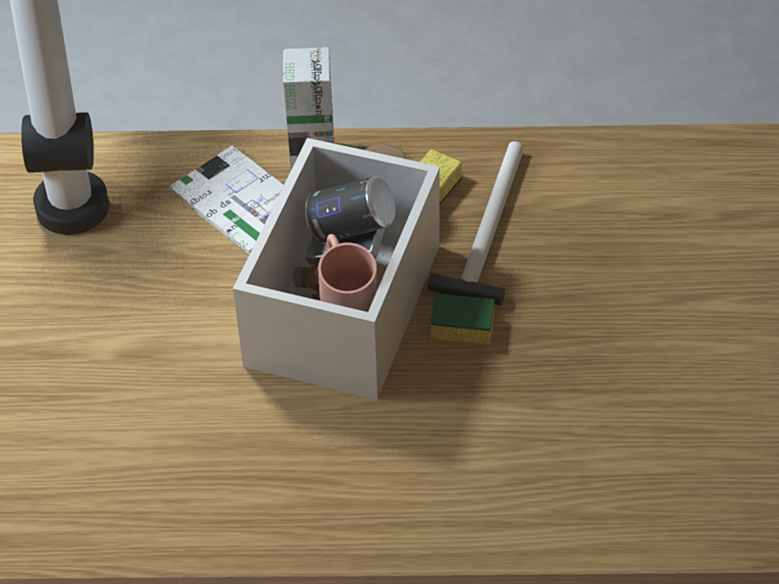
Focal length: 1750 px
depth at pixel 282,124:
3.69m
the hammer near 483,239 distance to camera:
2.59m
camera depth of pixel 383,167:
2.51m
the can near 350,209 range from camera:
2.43m
